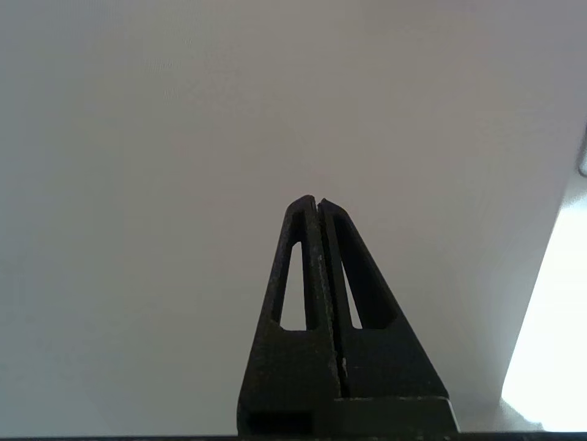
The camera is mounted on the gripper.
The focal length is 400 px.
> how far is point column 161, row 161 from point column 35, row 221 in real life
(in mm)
roughly 117 millimetres
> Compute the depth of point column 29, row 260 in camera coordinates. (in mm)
About 336 millimetres.
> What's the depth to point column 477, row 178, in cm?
It's roughly 39.8 centimetres from the lens.
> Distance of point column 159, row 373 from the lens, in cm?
The depth is 48.0 centimetres.
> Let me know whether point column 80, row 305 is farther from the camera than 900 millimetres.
no
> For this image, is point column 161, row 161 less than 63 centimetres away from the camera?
yes
